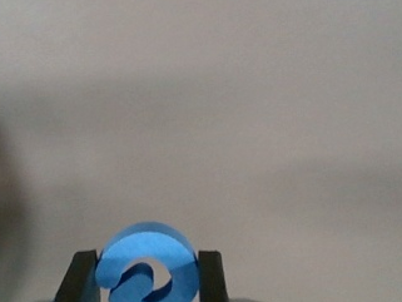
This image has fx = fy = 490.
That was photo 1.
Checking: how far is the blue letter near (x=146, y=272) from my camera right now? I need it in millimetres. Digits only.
152
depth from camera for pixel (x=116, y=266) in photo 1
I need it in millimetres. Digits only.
149
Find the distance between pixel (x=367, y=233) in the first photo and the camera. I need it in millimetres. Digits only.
273
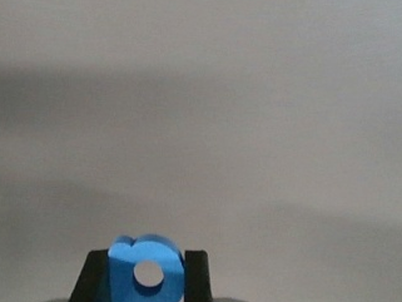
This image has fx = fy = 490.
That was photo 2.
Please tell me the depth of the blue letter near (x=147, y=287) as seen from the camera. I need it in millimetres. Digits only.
156
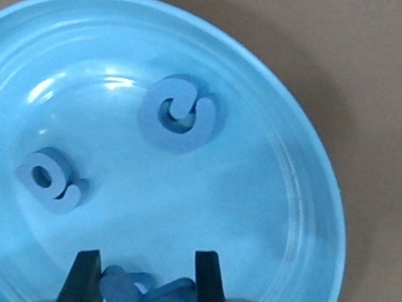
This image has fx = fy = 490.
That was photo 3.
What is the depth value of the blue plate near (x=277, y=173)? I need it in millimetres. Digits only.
208
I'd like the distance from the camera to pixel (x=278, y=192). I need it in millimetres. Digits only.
211
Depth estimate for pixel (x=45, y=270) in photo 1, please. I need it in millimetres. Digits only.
298
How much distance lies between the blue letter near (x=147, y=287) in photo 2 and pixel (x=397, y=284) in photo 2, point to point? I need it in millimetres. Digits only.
149
